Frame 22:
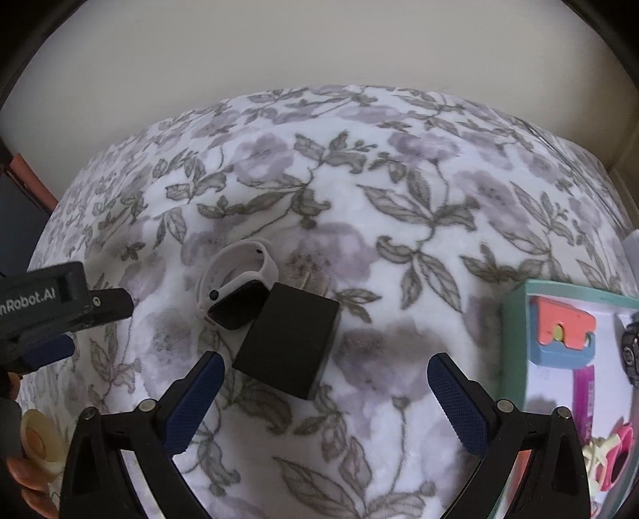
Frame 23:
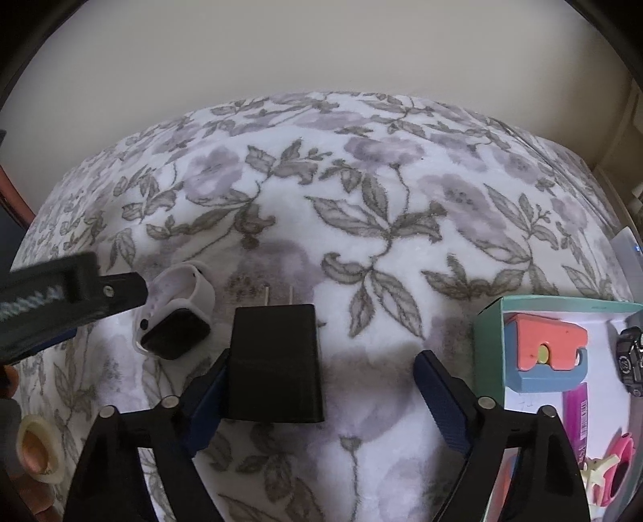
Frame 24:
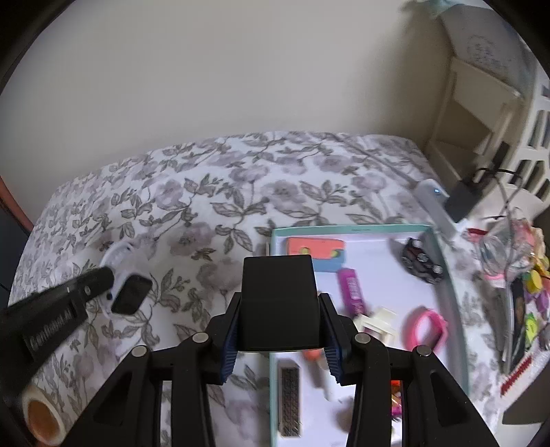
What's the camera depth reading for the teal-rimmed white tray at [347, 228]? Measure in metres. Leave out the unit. 0.256
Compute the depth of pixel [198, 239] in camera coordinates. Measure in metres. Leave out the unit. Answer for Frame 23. 0.158
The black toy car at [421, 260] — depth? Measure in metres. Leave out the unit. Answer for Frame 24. 0.220
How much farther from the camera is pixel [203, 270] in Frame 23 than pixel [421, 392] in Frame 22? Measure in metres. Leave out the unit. 0.028
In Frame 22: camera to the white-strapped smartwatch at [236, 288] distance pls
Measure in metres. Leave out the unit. 0.123
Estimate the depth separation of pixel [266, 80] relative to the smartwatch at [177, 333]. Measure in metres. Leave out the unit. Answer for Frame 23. 0.151
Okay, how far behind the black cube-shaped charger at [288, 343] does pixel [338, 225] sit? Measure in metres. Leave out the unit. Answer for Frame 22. 0.054
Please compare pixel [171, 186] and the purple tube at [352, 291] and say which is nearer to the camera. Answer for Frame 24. purple tube at [352, 291]
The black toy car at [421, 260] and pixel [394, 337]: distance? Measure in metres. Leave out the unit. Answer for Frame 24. 0.101
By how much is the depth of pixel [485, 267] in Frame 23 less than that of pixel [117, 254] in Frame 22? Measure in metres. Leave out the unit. 0.057
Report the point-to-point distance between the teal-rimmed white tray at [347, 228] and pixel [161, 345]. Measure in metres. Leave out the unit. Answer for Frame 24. 0.276
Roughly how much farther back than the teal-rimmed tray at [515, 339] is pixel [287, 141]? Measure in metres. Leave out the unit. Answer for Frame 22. 0.109
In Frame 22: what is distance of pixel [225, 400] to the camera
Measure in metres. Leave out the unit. 0.128
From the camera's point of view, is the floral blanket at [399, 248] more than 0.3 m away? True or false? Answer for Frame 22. false
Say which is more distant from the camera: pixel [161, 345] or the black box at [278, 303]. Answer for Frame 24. pixel [161, 345]
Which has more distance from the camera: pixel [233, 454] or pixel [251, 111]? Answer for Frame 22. pixel [251, 111]
